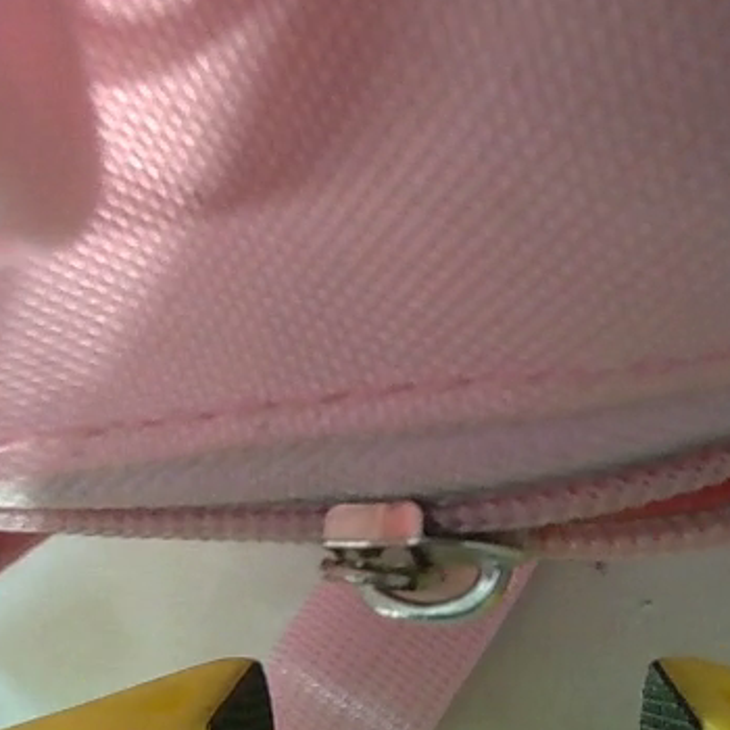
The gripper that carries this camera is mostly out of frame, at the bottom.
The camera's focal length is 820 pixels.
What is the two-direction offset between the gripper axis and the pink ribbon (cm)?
Left by 1.7 centimetres, down by 1.9 centimetres.

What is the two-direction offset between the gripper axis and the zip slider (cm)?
Left by 0.9 centimetres, up by 2.1 centimetres.

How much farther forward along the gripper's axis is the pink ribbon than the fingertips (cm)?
1.5 centimetres.

